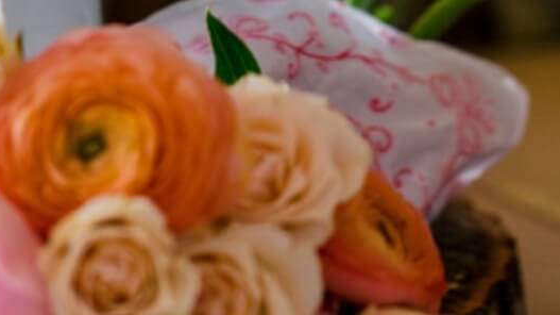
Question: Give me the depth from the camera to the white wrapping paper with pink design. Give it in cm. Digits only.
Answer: 115.2

